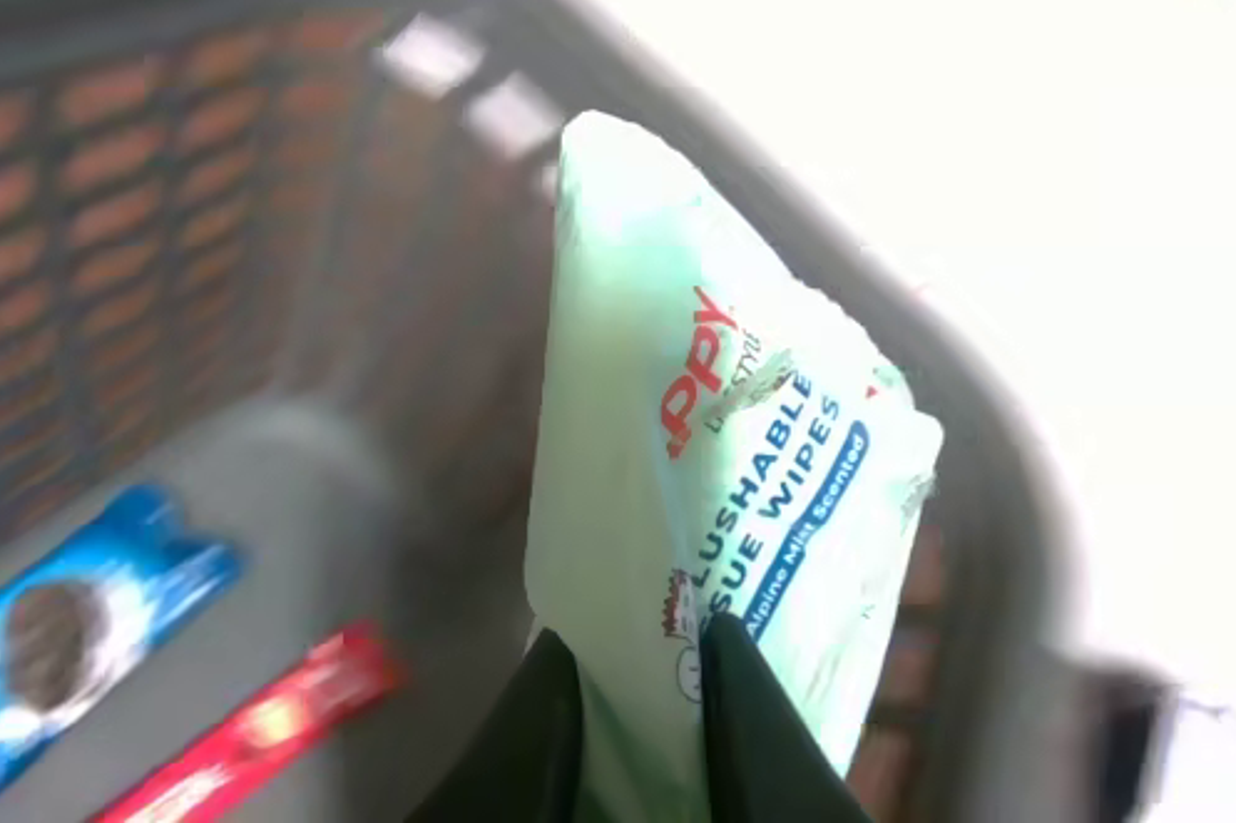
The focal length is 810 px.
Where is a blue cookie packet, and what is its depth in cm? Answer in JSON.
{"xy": [11, 660], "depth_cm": 27.8}
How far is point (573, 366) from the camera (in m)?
0.086
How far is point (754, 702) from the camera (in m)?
0.070
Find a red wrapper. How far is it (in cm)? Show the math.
Location: (252, 737)
Edges: (227, 717), (272, 776)
Size in the image = sqrt((272 - 227)^2 + (776 - 717)^2) = 74 px
Actual size ≈ 2.9 cm
Depth = focal length * actual size / size in the image = 810 * 2.9 / 74 = 31.7 cm
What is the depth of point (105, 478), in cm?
33.1
